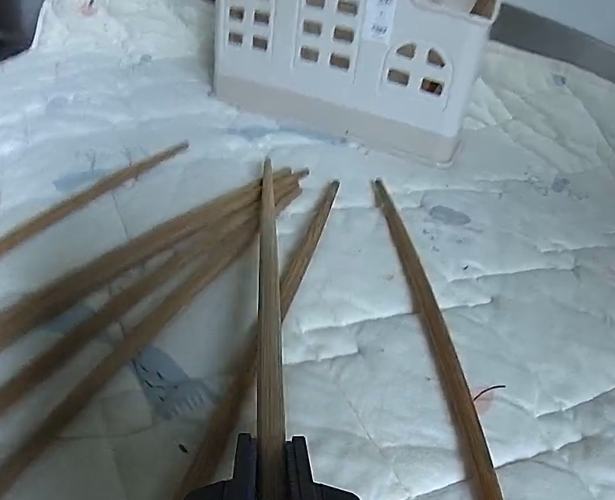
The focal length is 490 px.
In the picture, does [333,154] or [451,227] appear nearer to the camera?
[451,227]

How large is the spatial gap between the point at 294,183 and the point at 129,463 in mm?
172

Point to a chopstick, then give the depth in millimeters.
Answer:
(267, 306), 167 millimeters

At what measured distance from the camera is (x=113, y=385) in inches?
5.88

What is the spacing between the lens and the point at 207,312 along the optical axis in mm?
182

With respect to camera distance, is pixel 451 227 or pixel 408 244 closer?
pixel 408 244

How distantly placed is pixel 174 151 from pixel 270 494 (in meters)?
0.23

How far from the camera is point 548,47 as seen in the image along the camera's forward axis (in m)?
0.34

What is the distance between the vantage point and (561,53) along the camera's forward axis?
1.100 ft

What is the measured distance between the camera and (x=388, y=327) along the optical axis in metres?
0.19

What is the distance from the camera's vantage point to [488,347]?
0.19m

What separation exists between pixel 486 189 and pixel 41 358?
27.0 cm

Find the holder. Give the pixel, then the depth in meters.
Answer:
(344, 38), 0.292 meters

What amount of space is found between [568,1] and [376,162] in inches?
9.48

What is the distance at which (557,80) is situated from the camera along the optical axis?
0.34 m

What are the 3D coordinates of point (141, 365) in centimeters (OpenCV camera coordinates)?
(-5.8, 3.9, 15.8)

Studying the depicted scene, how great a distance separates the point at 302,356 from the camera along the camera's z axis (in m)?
0.17

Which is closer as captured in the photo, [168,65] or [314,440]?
[314,440]

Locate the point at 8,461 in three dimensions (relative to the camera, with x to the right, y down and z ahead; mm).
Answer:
(-93, 63, 118)
